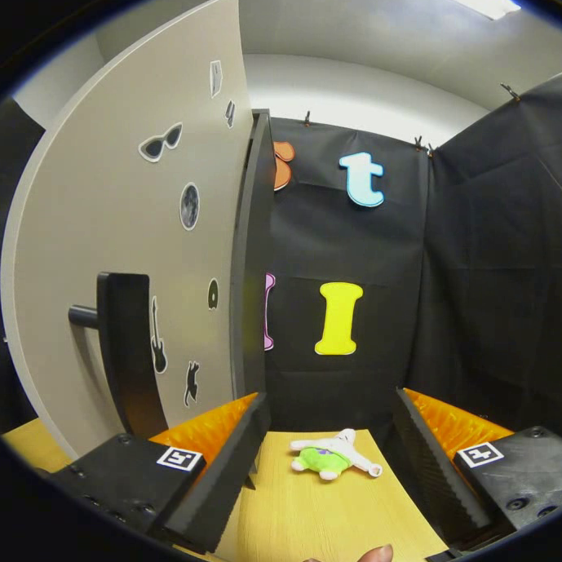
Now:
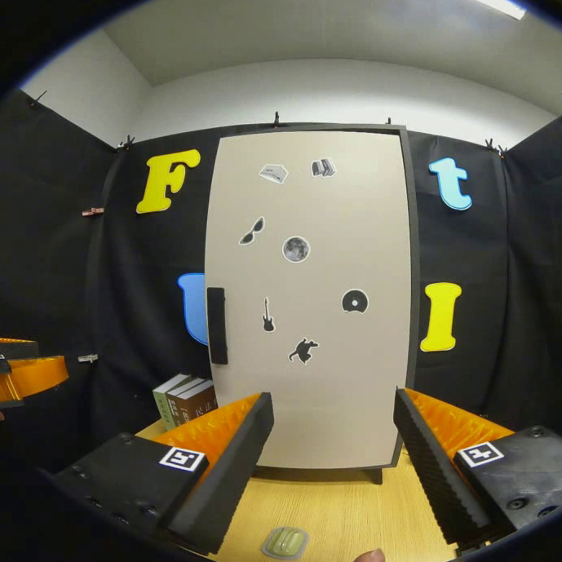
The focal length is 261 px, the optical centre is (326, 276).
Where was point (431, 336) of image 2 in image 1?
[327, 338]
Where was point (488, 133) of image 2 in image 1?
[421, 131]
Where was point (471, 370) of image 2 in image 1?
[377, 378]
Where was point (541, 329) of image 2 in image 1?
[454, 338]
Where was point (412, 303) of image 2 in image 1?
[234, 297]
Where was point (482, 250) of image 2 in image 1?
[391, 251]
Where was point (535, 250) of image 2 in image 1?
[452, 252]
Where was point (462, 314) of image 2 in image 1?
[363, 317]
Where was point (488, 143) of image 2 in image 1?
[418, 140]
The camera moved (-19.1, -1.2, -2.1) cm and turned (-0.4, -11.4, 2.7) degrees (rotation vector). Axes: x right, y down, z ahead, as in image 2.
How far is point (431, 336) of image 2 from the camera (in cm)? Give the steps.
In image 1: (327, 338)
Lens distortion: too large to triangulate
Estimated depth ≈ 85.4 cm
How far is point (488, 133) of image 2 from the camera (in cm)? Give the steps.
In image 1: (421, 131)
Lens distortion: too large to triangulate
Estimated depth ≈ 94.4 cm
